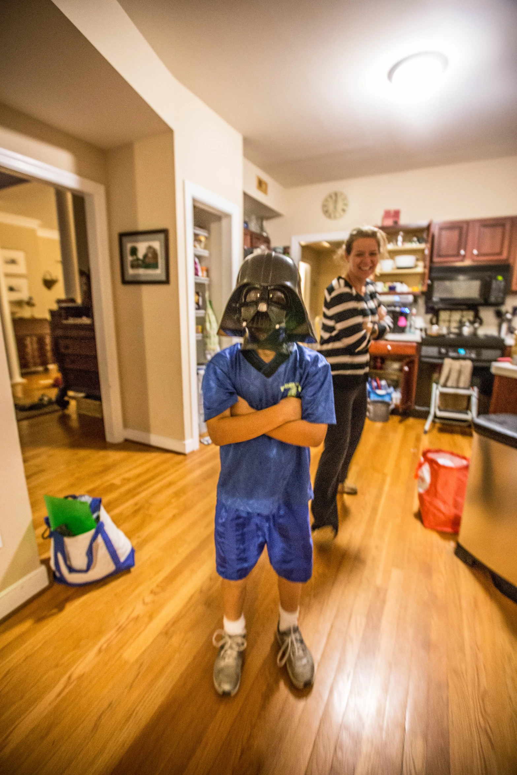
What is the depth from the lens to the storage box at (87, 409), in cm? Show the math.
Opposite edges: (76, 404), (102, 409)
Physical span across the line of sight ≈ 28.3 cm
Span in pixels = √((102 - 76)² + (409 - 404)²) = 26 px
Focal length ≈ 340 px
Distance = focal length × physical span / span in pixels = 340 × 28.3 / 26 = 370.1 cm
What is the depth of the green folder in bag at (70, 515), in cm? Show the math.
Opposite edges: (48, 516), (92, 516)
Physical span across the line of sight ≈ 19.2 cm
Span in pixels = 92 - 48 = 44 px
Distance = focal length × physical span / span in pixels = 340 × 19.2 / 44 = 148.4 cm
